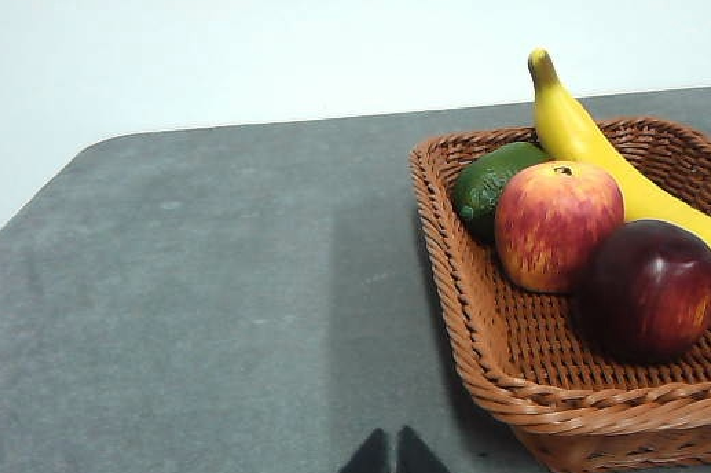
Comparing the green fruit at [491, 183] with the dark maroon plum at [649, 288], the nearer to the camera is the dark maroon plum.
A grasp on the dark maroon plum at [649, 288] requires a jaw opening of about 5.9 centimetres.
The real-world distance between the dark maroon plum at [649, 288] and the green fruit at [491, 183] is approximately 13.9 centimetres.
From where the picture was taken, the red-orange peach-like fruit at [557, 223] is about 32.1 centimetres away.
